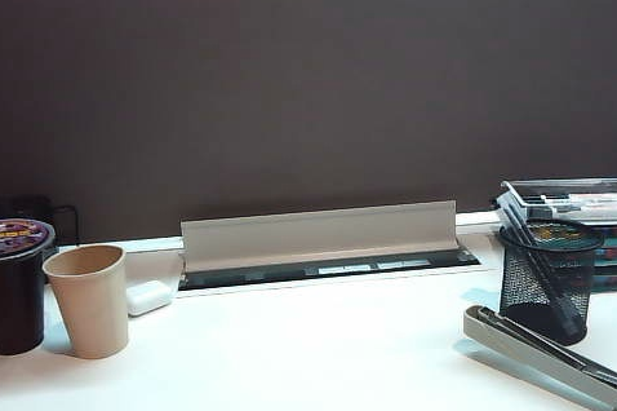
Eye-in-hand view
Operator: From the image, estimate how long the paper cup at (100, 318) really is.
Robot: about 10.7 cm
